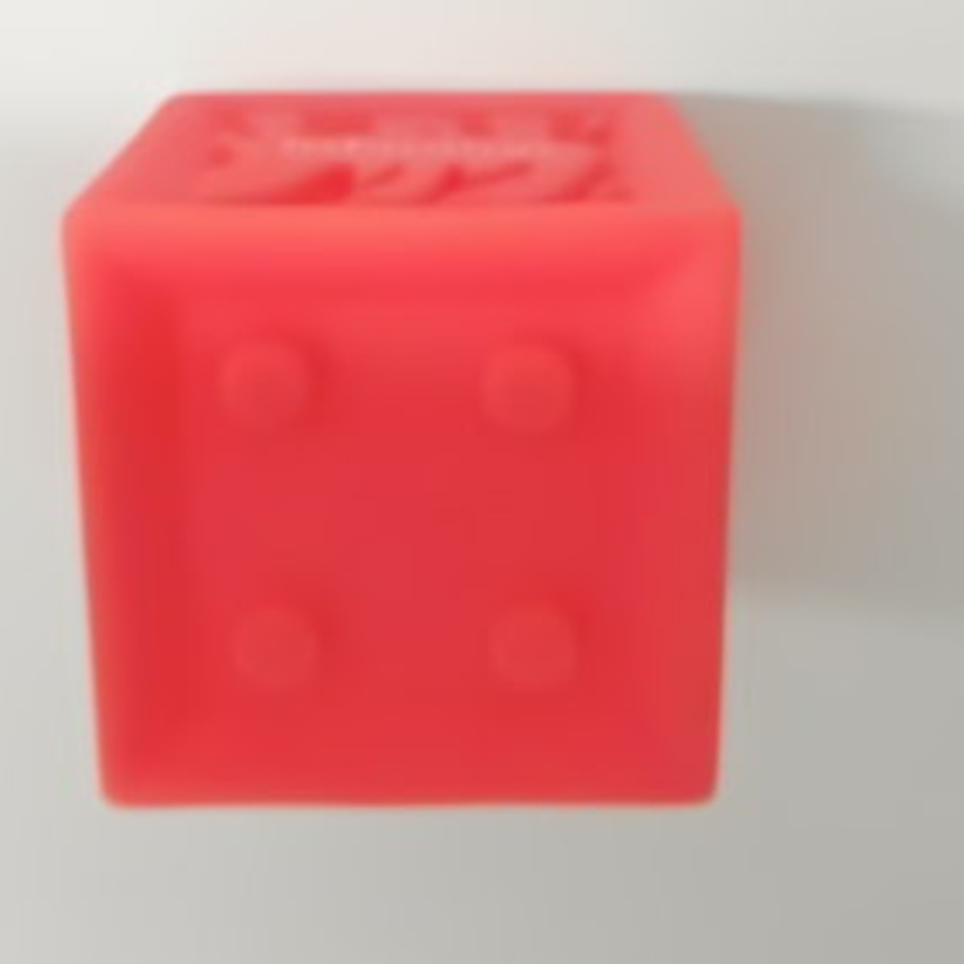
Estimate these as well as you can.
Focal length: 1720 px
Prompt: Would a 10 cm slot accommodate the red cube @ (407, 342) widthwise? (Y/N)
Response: Y

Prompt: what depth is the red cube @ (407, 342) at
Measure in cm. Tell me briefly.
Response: That's 14.1 cm.

